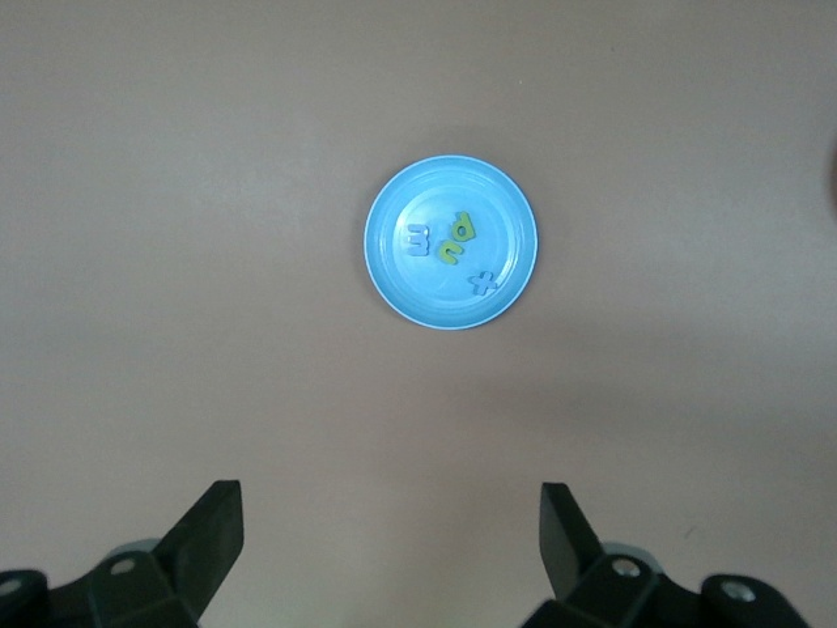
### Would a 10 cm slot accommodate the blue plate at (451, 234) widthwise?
no

